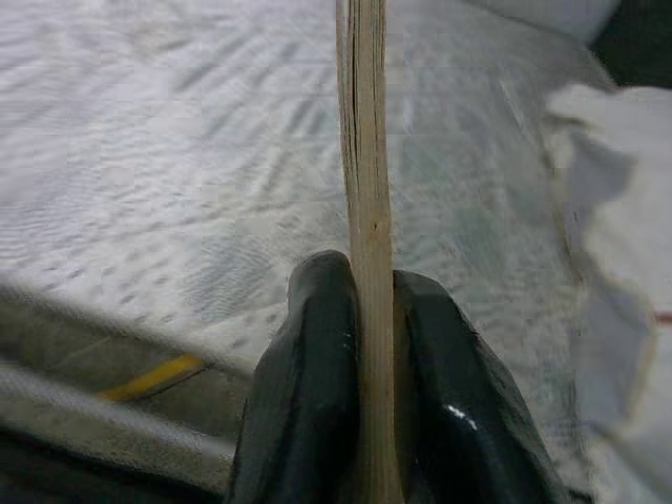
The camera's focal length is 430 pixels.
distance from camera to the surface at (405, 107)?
0.657 metres
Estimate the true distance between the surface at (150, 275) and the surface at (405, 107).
0.478 metres
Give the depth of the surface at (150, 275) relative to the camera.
0.328 metres
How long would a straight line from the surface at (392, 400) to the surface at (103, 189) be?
0.379 metres
